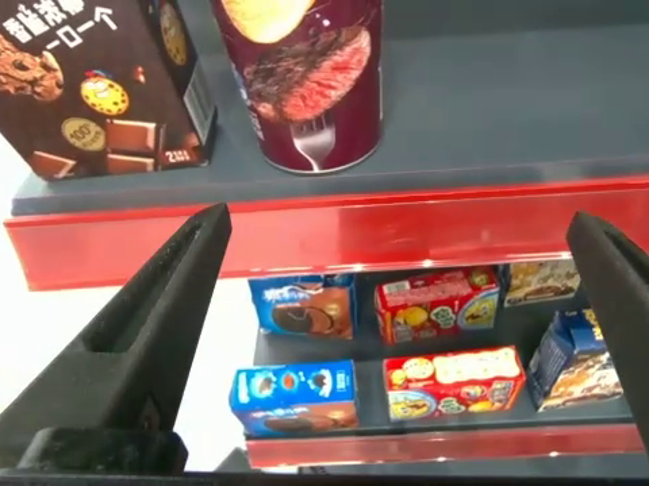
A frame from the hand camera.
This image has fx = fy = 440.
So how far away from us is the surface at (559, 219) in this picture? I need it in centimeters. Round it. about 20 cm
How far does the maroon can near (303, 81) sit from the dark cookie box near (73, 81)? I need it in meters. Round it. about 0.10 m
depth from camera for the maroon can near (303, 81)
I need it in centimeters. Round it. about 18 cm
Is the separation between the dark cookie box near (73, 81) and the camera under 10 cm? nope
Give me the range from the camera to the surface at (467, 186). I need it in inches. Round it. about 8 in
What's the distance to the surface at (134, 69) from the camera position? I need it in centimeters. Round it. about 19 cm
